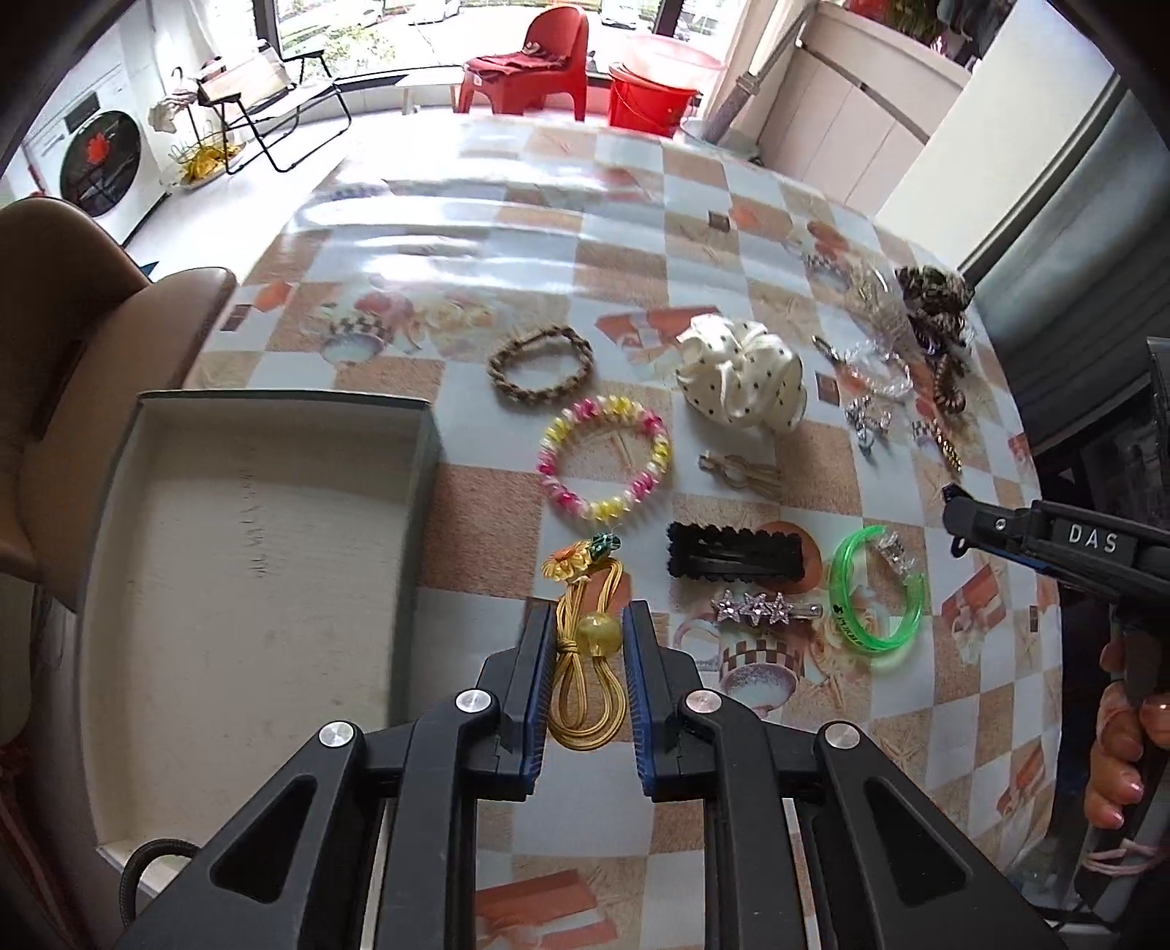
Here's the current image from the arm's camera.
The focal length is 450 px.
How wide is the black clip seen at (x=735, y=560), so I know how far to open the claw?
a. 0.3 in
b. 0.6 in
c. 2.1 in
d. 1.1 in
d
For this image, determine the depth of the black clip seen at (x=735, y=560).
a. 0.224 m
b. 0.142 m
a
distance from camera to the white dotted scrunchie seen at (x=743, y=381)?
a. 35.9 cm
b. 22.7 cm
b
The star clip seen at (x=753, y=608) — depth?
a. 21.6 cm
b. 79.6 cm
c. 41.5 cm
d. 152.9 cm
a
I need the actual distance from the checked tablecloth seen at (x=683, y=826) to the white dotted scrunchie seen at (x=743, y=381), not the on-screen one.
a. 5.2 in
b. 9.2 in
b
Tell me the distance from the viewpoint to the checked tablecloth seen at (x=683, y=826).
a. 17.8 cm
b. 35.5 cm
a
